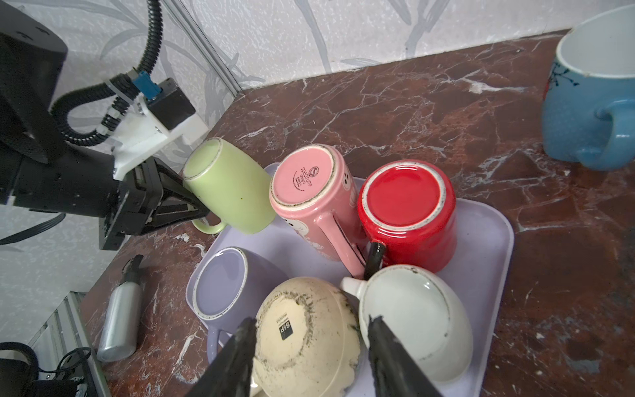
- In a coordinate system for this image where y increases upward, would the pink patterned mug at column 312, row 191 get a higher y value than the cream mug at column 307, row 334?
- Yes
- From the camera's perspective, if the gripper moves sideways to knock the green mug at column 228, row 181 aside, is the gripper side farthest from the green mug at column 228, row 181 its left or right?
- Right
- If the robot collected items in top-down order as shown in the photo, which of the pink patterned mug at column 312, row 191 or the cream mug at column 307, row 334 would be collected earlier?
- The pink patterned mug
